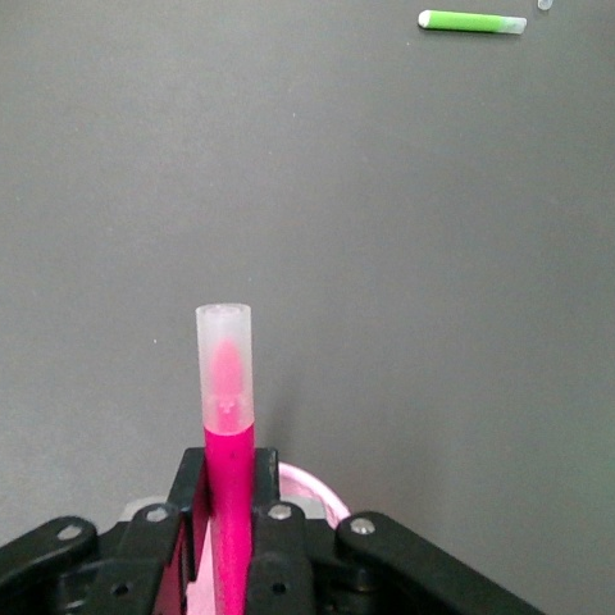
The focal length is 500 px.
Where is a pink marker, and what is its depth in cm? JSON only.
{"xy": [224, 326], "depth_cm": 14.1}
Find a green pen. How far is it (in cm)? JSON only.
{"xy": [432, 19], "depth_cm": 51.1}
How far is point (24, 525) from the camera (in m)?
0.260
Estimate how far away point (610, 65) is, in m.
0.565
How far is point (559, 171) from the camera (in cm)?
47.3
